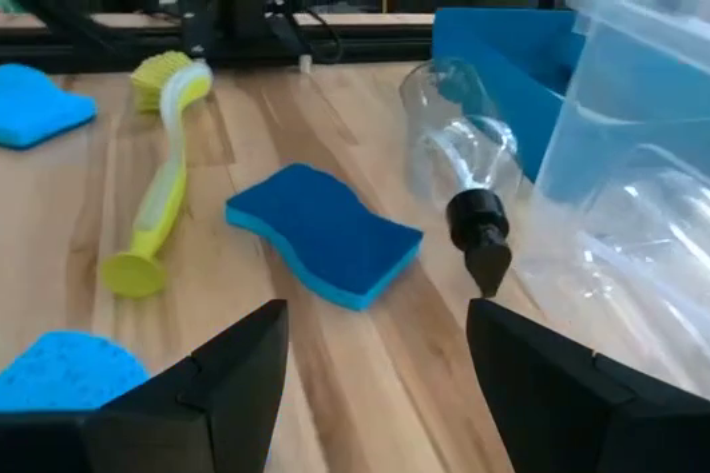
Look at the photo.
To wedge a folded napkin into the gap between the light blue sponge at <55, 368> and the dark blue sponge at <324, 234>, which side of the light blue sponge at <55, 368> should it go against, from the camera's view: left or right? right
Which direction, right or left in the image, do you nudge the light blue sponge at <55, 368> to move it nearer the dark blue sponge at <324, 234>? right
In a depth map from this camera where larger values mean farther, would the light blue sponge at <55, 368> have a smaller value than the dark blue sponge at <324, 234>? yes
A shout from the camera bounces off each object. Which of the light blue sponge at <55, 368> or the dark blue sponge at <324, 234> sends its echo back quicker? the light blue sponge
